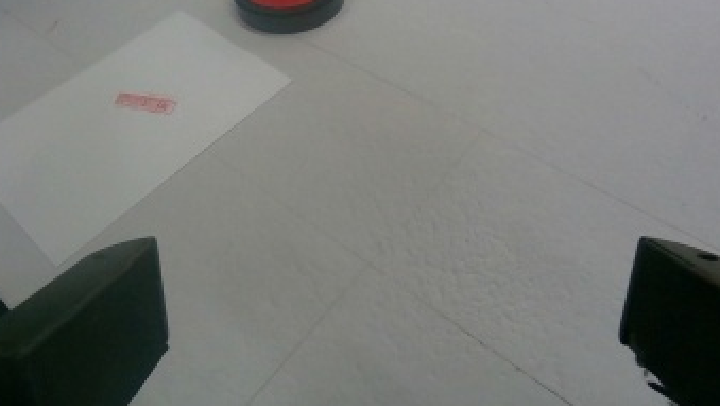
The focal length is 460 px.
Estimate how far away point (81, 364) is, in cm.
6.5
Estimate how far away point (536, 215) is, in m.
0.201
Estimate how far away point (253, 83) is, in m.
0.253
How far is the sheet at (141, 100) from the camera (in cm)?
24.5
